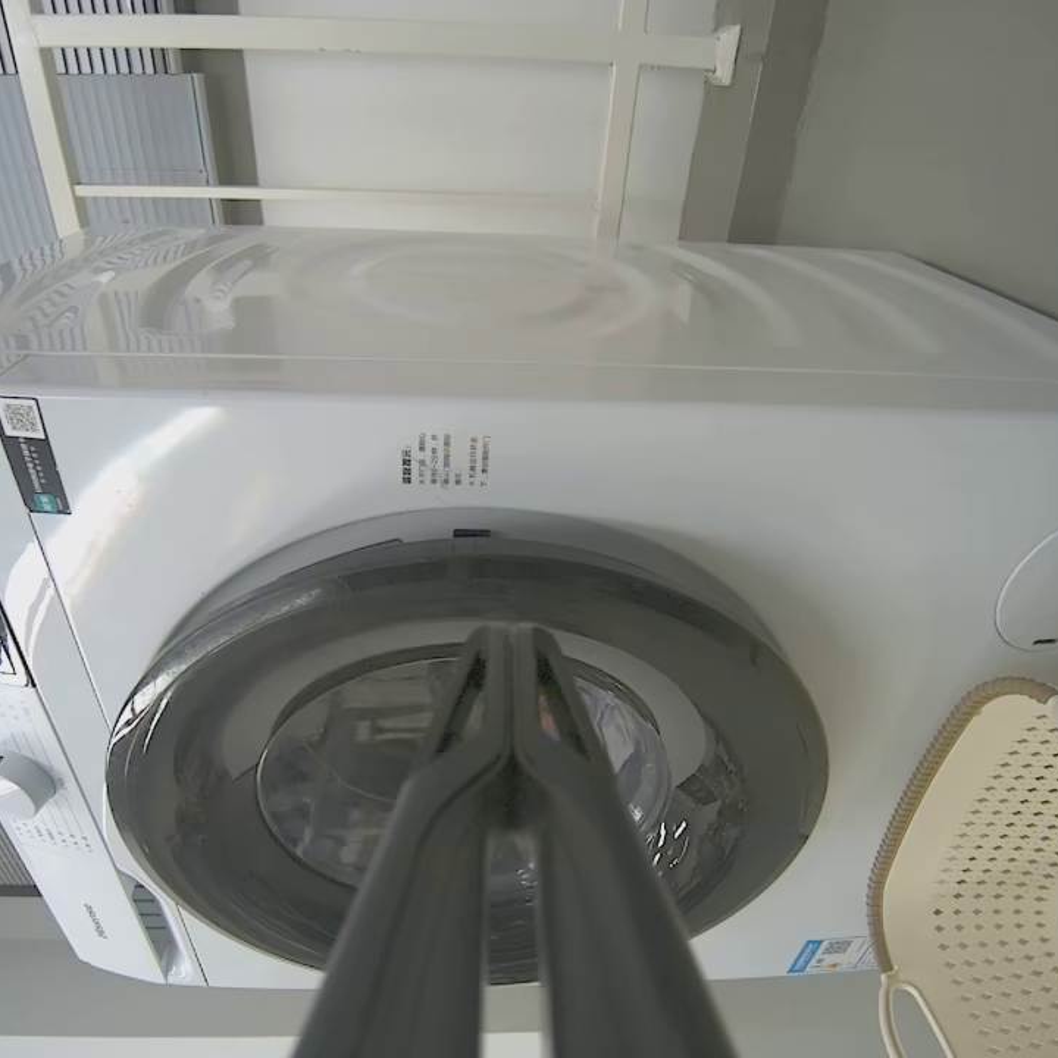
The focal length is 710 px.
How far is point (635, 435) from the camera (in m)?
0.344
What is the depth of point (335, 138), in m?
0.964
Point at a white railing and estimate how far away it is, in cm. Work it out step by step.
Location: (625, 49)
Endpoints: (30, 119), (634, 119)
Apparent size = 634 - 30 = 604 px
Actual size ~ 74.3 cm
Depth = focal length * actual size / apparent size = 710 * 74.3 / 604 = 87.3 cm
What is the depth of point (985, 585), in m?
0.394
